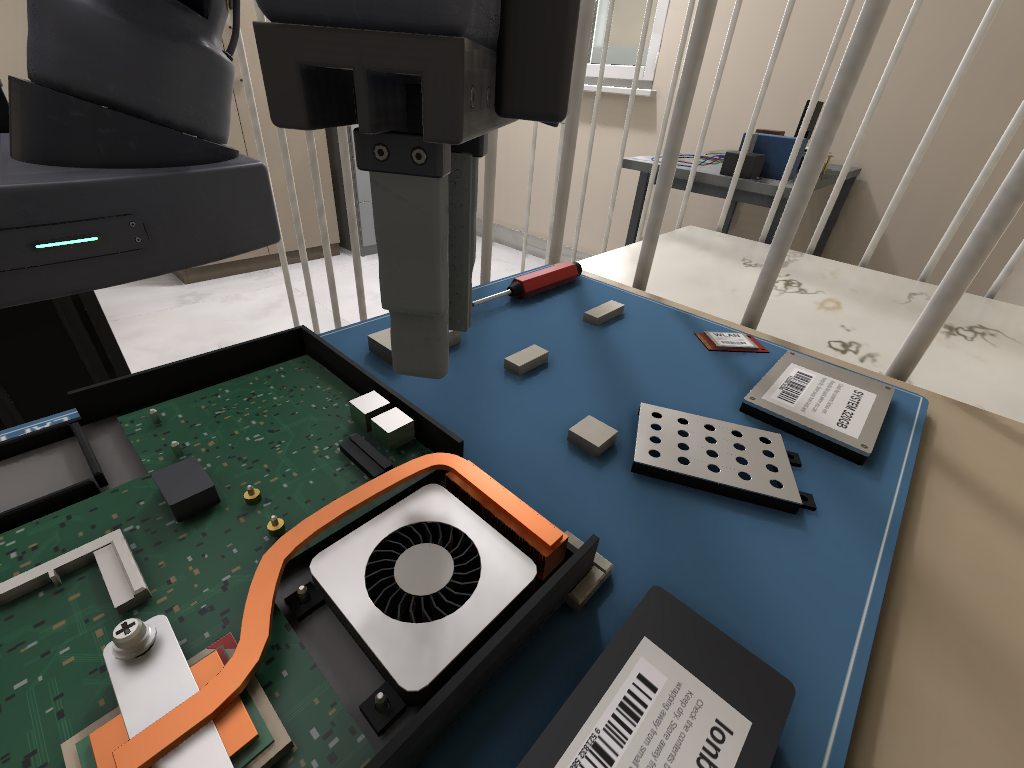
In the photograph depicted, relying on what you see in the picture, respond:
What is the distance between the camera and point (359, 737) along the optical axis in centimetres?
12.7

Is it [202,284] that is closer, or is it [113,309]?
[113,309]

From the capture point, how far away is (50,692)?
0.428 feet

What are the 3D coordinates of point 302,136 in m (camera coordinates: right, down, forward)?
(-1.138, -1.345, 2.466)

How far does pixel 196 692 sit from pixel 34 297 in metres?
0.363

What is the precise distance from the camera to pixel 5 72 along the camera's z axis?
188.2cm

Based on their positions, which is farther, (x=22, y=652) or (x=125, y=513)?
(x=125, y=513)

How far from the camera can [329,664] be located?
147 millimetres

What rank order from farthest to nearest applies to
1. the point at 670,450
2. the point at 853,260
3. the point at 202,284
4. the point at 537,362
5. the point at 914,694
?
the point at 202,284 > the point at 853,260 > the point at 537,362 > the point at 670,450 > the point at 914,694

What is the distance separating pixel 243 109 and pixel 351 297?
101.9cm

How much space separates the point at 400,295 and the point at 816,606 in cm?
20.1

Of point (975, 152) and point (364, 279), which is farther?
point (364, 279)

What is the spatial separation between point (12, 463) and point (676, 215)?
105.81 inches

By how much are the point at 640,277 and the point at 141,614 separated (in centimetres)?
48.9

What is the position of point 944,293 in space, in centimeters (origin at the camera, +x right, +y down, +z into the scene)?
(32.8, -6.9, 34.5)

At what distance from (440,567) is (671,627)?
0.082 metres

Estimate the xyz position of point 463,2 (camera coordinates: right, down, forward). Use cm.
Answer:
(-1.0, -7.7, 9.2)

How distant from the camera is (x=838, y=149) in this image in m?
1.908

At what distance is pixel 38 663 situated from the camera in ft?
0.447

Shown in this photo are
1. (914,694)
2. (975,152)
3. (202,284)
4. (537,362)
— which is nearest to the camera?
(914,694)

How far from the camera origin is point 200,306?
217.9cm

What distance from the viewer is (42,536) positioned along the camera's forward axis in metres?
0.172

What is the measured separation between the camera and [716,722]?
0.127m
